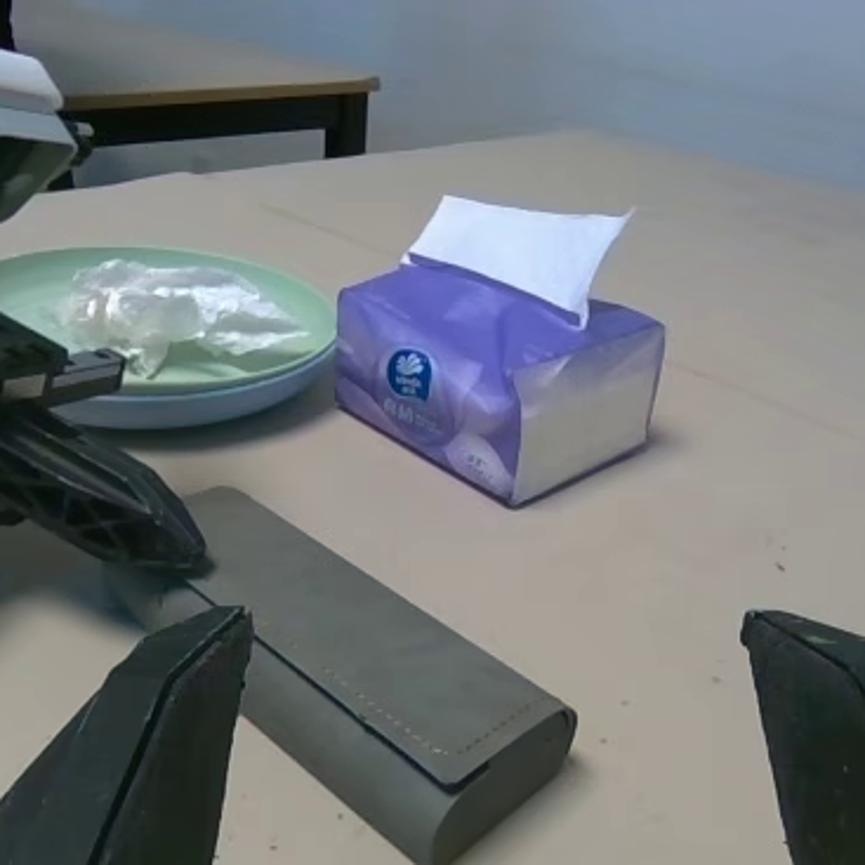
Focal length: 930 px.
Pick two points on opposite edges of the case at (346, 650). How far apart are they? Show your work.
Real span ≈ 5.7 cm
Edges: (271, 741), (395, 592)
Span in the image = √((395 - 271)² + (741 - 592)²) = 194 px
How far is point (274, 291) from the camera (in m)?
0.516
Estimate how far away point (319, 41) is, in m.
2.077
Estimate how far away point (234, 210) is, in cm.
73.7
